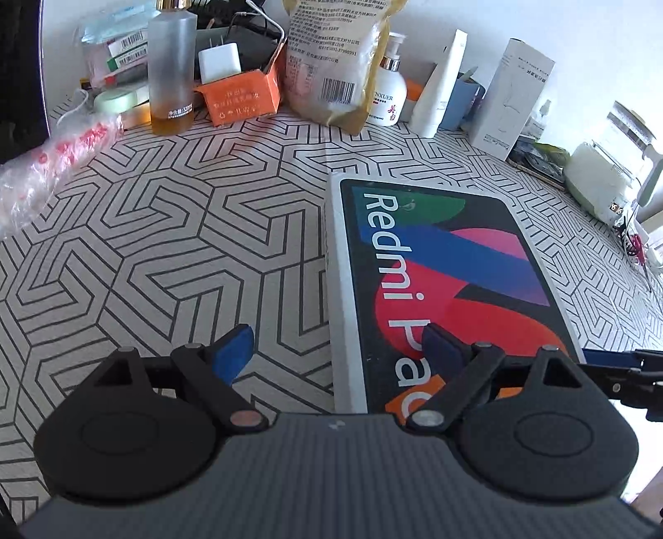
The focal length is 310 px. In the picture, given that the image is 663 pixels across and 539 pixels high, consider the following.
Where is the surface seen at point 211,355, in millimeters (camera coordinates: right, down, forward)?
(-43, 34, 98)

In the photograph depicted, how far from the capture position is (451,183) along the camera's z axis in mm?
361

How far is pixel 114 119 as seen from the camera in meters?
0.257

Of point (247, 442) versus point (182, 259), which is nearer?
point (247, 442)

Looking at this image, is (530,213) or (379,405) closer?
(379,405)

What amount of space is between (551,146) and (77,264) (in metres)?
0.744

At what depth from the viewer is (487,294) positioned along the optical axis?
0.572 ft

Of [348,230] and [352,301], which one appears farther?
[348,230]

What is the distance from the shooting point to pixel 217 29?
1.037 ft

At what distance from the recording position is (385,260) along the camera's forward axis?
0.186 meters

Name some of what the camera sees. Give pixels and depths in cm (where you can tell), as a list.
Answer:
- white tube (441, 87): 37.0 cm
- orange carton (238, 98): 30.4 cm
- flat Redmi Pad box (448, 265): 18.6 cm
- tall white box (514, 100): 38.7 cm
- food bag (336, 62): 31.0 cm
- kettle (609, 174)

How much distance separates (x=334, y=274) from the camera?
0.591 ft

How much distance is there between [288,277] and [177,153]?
0.632 ft

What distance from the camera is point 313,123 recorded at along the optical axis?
38.1cm

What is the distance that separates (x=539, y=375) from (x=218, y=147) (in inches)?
13.10

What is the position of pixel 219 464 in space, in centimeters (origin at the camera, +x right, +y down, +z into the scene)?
(-2.2, 3.9, 4.6)

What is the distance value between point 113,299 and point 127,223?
0.074m

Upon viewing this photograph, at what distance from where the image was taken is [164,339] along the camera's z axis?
16.3cm
